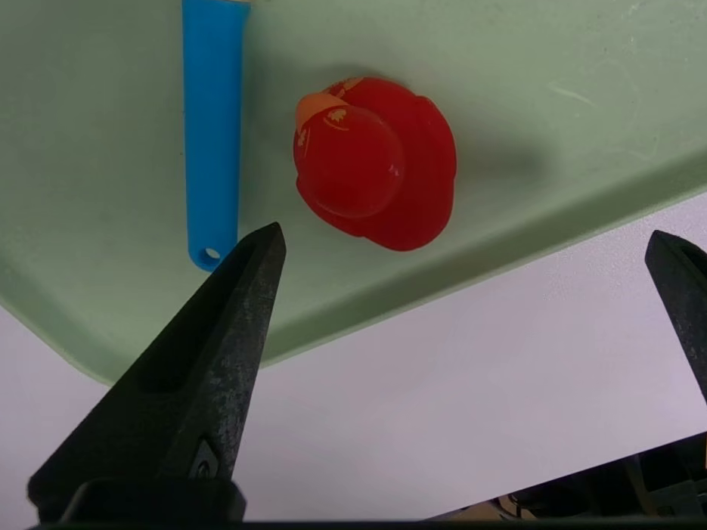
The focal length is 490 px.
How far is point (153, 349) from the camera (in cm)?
8.1
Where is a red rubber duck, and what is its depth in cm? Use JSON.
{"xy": [375, 163], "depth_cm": 11.4}
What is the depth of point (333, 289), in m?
0.179
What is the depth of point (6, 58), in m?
0.133
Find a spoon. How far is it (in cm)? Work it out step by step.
Location: (210, 129)
Endpoints: (183, 128), (240, 128)
Apparent size = 240 - 183 = 57 px
True size: about 1.5 cm
Depth = focal length * true size / apparent size = 490 * 1.5 / 57 = 12.9 cm
